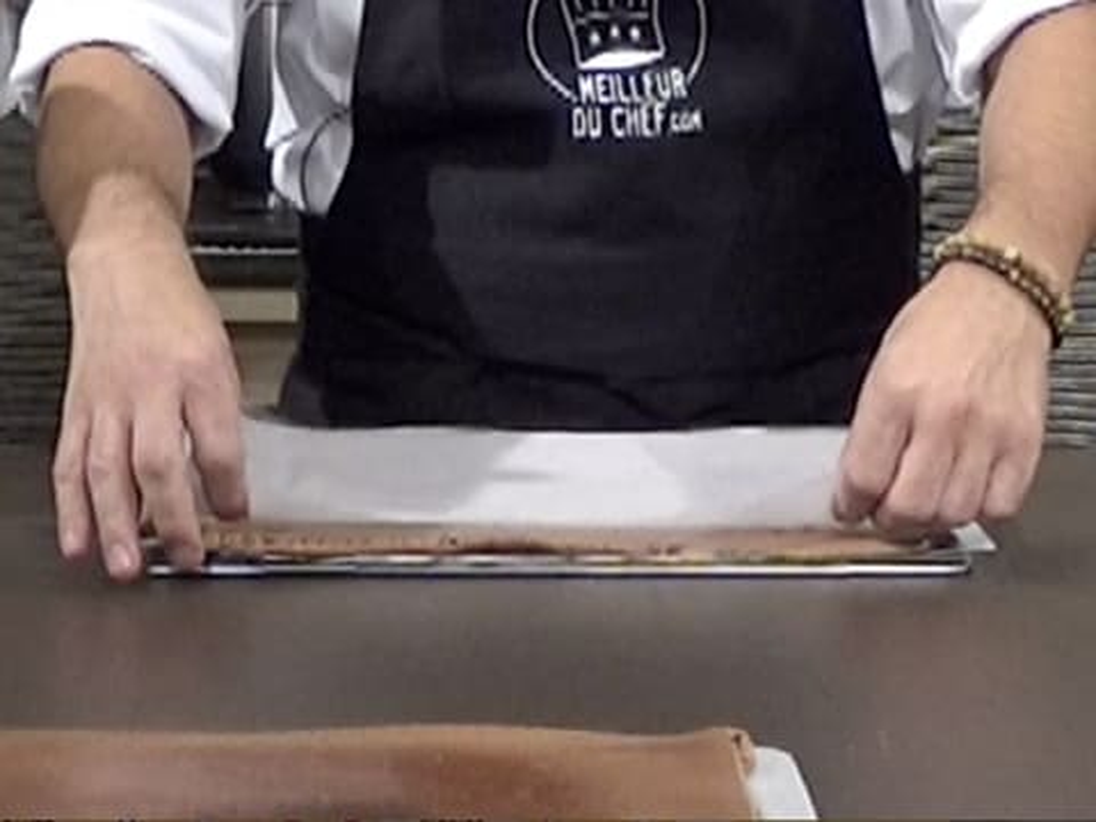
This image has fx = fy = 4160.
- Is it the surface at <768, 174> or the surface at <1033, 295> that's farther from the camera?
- The surface at <768, 174>
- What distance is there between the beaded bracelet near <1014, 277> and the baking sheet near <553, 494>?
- 0.24 m
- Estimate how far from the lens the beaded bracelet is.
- 1.95 m
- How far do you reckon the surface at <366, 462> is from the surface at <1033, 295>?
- 0.34 m
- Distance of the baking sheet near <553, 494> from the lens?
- 1.96 m
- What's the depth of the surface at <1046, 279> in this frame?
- 1.96 m
